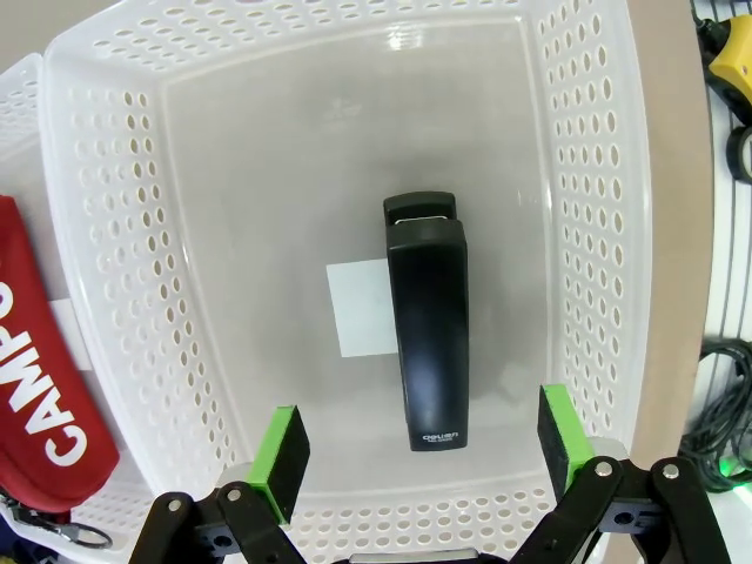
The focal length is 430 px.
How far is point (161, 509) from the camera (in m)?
0.089
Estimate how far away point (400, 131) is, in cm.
18.7
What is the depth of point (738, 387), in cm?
35.8
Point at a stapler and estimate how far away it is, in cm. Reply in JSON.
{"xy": [429, 335], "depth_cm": 16.2}
